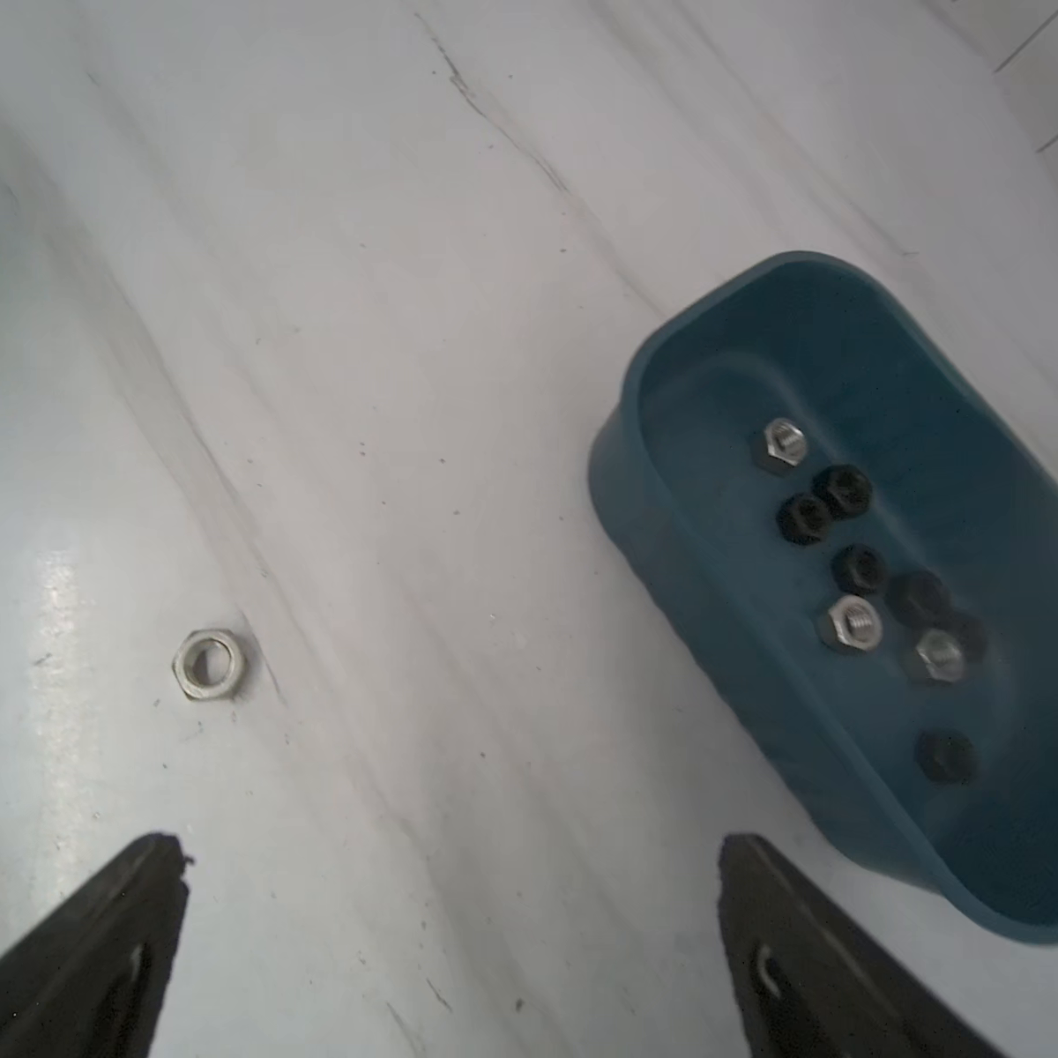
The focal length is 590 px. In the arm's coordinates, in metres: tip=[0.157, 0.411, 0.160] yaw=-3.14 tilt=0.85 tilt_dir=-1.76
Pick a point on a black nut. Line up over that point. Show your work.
Black nut: pixel (841, 482)
Going straight down, the gripper lands at: (374, 813)
Error right in the image ≈ 0.232 m
Error up in the image ≈ 0.147 m
Image right, in the arm's axes = (cos(yaw), sin(yaw)) = (cos(-3.14), sin(-3.14)) = (-1.000, -0.002)
Image up, in the arm's axes = (-sin(yaw), cos(yaw)) = (0.002, -1.000)
Move = error right × image right + error up × image up = 0.232 × (-1.000, -0.002) + 0.147 × (0.002, -1.000) = (-0.232, -0.147) m
New position = tip + move = (0.157, 0.411) + (-0.232, -0.147) = (-0.075, 0.264) m
Length of the move = √((-0.232)² + (-0.147)²) = 0.275 m
Already lined up (within 0.02 m)? 0.275 ≥ 0.02, so no
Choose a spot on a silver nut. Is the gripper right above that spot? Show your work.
Silver nut: pixel (847, 626)
Going straight down, the gripper lands at: (374, 813)
Error right in the image ≈ 0.218 m
Error up in the image ≈ 0.077 m
Image right, in the arm's axes = (cos(yaw), sin(yaw)) = (cos(-3.14), sin(-3.14)) = (-1.000, -0.002)
Image up, in the arm's axes = (-sin(yaw), cos(yaw)) = (0.002, -1.000)
Move = error right × image right + error up × image up = 0.218 × (-1.000, -0.002) + 0.077 × (0.002, -1.000) = (-0.218, -0.077) m
New position = tip + move = (0.157, 0.411) + (-0.218, -0.077) = (-0.061, 0.334) m
Length of the move = √((-0.218)² + (-0.077)²) = 0.231 m
Lined up (within 0.02 m)? 0.231 ≥ 0.02, so no
